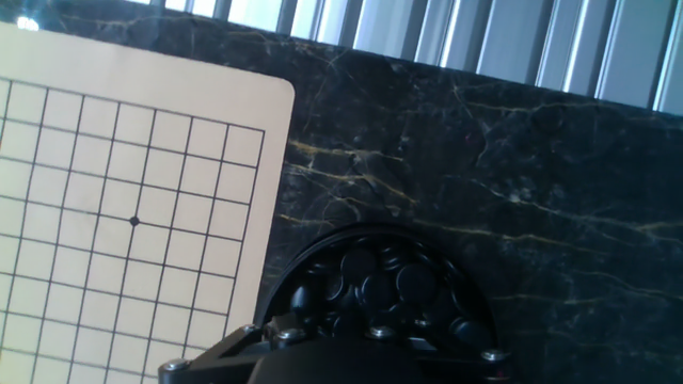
| point (x=622, y=146) depth from viewpoint | 31.0 centimeters |
| point (x=288, y=157) → point (x=622, y=146) length | 21.3 centimeters |
| point (x=604, y=298) observed depth | 31.2 centimeters |
| est. distance point (x=205, y=219) to point (x=128, y=104) | 8.6 centimeters |
| depth reading for point (x=243, y=314) | 30.8 centimeters |
| depth reading for point (x=205, y=219) | 30.5 centimeters |
| point (x=128, y=104) range from camera | 30.2 centimeters |
